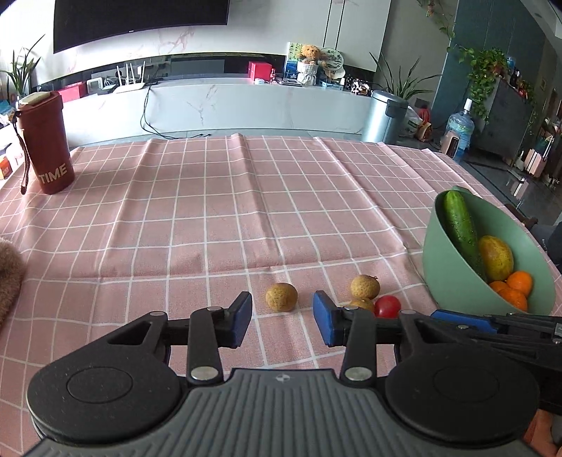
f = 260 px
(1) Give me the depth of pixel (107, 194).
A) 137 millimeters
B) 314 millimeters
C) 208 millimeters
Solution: B
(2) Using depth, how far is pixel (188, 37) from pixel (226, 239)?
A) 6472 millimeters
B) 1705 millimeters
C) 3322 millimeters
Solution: B
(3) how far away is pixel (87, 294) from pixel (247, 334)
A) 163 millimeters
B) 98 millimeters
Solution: A
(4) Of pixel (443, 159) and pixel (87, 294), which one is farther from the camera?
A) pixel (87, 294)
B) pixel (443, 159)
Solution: B
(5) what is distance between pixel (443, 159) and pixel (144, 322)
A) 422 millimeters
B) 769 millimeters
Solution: B
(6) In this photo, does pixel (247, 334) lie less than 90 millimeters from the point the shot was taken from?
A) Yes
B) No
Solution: B
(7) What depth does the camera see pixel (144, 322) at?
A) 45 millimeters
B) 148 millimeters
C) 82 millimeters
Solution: C
